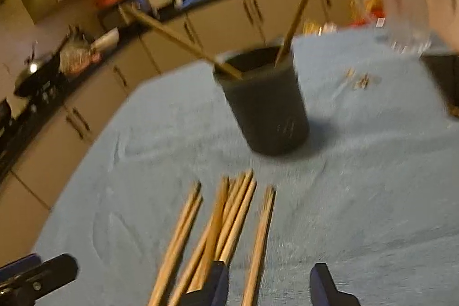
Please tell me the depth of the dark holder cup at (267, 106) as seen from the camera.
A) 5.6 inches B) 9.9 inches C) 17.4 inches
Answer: B
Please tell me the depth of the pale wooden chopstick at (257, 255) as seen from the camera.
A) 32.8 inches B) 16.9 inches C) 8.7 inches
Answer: C
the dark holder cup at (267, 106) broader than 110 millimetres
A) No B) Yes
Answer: A
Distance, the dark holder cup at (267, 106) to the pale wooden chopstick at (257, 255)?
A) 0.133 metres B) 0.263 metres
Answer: A
